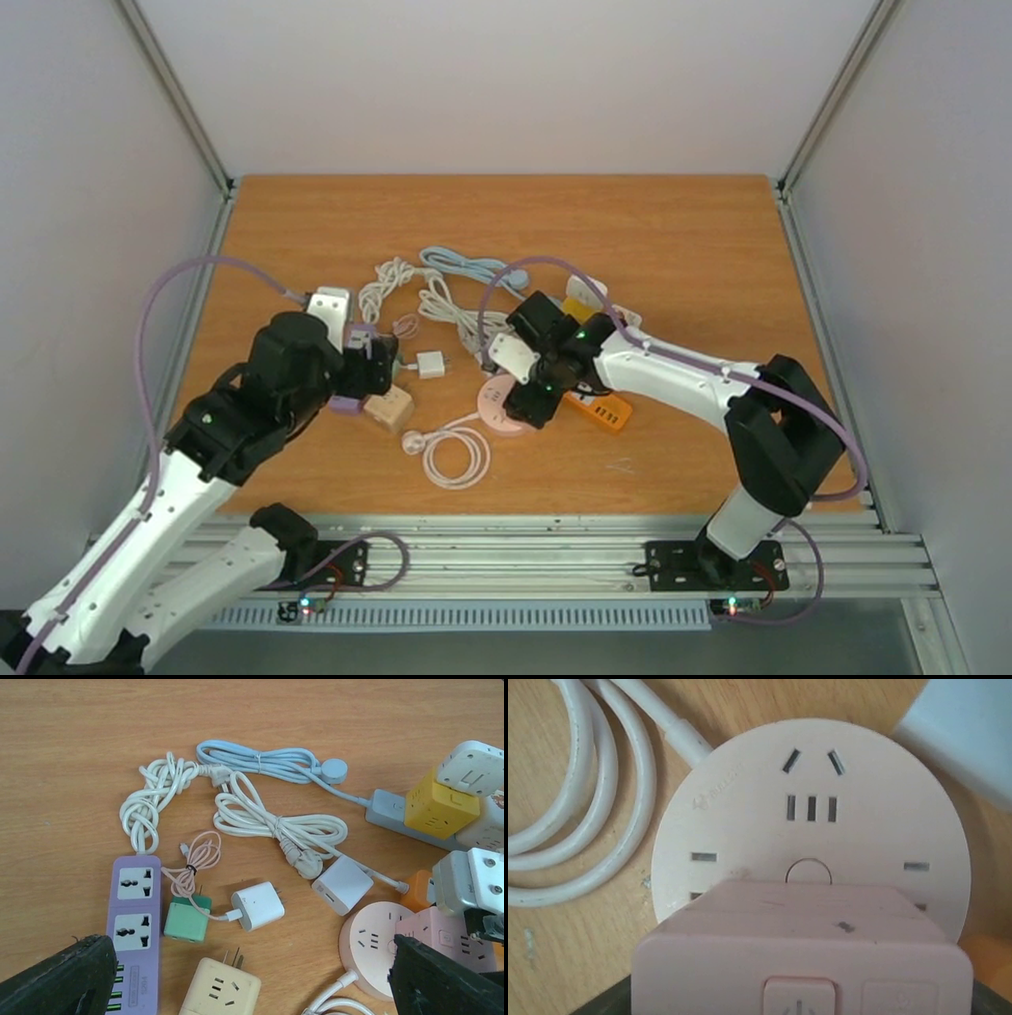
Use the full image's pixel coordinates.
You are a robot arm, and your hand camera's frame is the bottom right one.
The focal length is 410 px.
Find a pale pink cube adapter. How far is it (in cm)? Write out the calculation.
Location: (801, 997)
Edges: (631, 990), (970, 990)
Apparent span = 970 - 631 = 339 px
Actual span ~ 5.8 cm
Distance from the camera = focal length * actual span / apparent span = 410 * 5.8 / 339 = 7.0 cm
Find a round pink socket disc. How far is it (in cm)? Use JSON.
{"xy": [812, 819], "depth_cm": 12.5}
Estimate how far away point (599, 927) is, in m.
0.16
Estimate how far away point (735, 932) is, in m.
0.07
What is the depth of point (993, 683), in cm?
12.1
